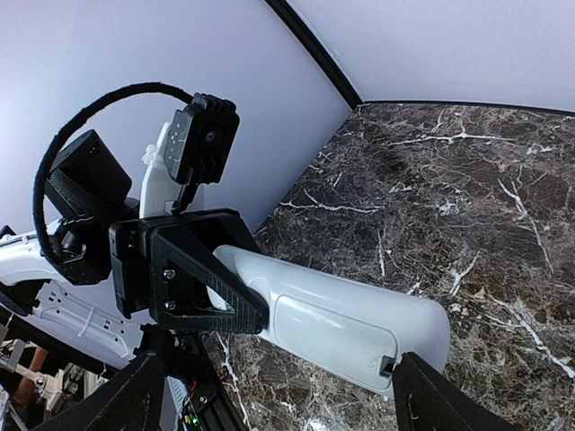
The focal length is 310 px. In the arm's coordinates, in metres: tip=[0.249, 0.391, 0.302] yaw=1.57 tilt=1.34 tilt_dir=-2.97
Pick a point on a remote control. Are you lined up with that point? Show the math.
Remote control: pixel (360, 328)
Spot straight below the gripper: (446, 423)
Offset right in the image ≈ 0.023 m, ignoring height (the point only appears left of the landing spot because of the viewpoint)
Offset up in the image ≈ 0.017 m
Image right, in the arm's axes = (cos(yaw), sin(yaw)) = (cos(1.57), sin(1.57)) = (0.001, 1.000)
Image up, in the arm's axes = (-sin(yaw), cos(yaw)) = (-1.000, 0.001)
Move = offset right · image right + offset up · image up = 0.023 · (0.001, 1.000) + 0.017 · (-1.000, 0.001) = (-0.017, 0.023) m
New position = tip + move = (0.249, 0.391) + (-0.017, 0.023) = (0.232, 0.414) m
Distance to move = √((-0.017)² + 0.023²) = 0.029 m
Lined up (within 0.02 m)? 0.029 ≥ 0.02, so no
